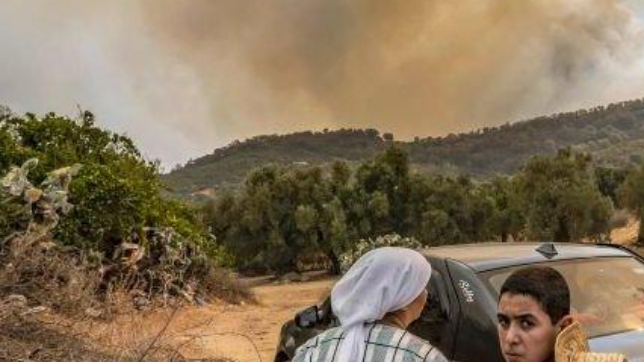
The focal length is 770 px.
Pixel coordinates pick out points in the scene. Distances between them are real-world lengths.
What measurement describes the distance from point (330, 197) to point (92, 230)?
23.6 m

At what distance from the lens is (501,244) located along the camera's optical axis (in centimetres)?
554

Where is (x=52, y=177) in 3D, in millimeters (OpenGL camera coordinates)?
(-4548, 83, -14637)

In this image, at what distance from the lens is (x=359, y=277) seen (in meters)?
2.39

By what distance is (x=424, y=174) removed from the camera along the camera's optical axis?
4087cm

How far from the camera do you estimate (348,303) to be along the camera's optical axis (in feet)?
7.78

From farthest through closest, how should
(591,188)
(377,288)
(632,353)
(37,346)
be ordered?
(591,188) > (37,346) > (632,353) > (377,288)

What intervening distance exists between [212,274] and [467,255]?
13.9m

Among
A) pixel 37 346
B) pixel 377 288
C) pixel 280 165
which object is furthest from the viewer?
pixel 280 165

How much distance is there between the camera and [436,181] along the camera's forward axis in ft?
132

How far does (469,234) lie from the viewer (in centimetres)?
3953

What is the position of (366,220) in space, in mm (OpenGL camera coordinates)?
(2319, -1918, -38429)

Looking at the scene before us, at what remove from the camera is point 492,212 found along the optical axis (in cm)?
3928

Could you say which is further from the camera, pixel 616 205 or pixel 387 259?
pixel 616 205

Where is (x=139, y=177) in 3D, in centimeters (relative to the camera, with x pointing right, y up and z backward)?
(-373, 9, -1755)

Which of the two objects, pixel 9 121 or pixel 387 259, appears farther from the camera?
pixel 9 121

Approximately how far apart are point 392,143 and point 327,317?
3603 cm

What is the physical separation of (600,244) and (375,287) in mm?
3701

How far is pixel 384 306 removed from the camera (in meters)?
2.34

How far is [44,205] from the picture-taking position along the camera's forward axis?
558 inches

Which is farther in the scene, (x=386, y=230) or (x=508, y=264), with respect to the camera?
(x=386, y=230)

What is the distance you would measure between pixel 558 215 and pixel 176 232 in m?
21.3

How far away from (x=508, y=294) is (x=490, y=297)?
2091mm
